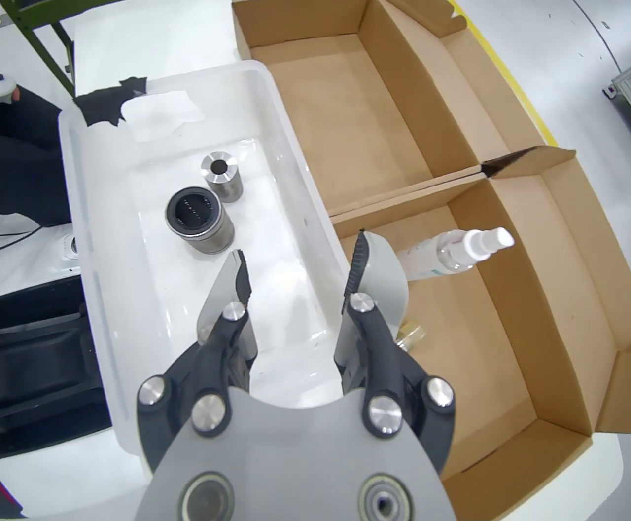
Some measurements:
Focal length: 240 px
What distance separates the spot at pixel (537, 147) from the camera? 24 cm
ok so the spot at pixel (389, 362) and the spot at pixel (145, 124), which one is further away from the camera in this shot The spot at pixel (145, 124)
For the log: distance between the spot at pixel (151, 258) and the spot at pixel (508, 387)? 46 cm
Checking: how far is the spot at pixel (468, 395) from my camera right now? 27 cm
The spot at pixel (503, 326) is how far from the camera? 29 cm
Give me the depth of the spot at pixel (508, 387). 28 cm
Tell me how far into the scene the spot at pixel (151, 258) sits, measured from the camera. 27 cm
